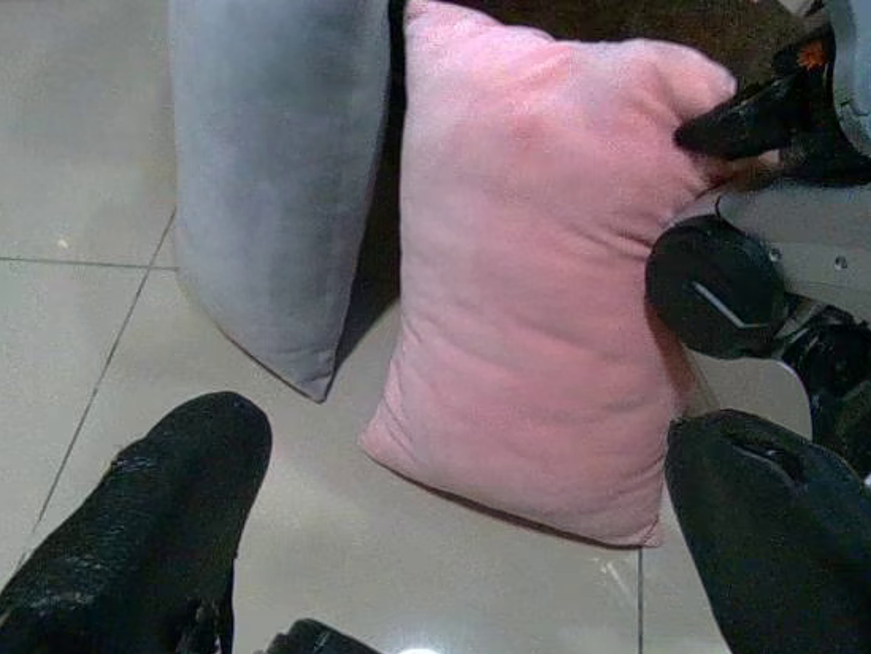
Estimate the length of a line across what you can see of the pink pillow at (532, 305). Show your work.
True size ≈ 37.2 cm
Edge pixels: (503, 510), (571, 42)
Size in the image = sqrt((571 - 503)^2 + (510 - 42)^2) = 473 px
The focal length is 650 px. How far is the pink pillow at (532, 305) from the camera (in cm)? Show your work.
Depth = focal length * true size / size in the image = 650 * 37.2 / 473 = 51.1 cm
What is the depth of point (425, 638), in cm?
56.9
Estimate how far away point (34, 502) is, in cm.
64.9
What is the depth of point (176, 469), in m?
0.074
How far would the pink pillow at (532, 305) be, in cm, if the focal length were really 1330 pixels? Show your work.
Depth = focal length * true size / size in the image = 1330 * 37.2 / 473 = 104.6 cm
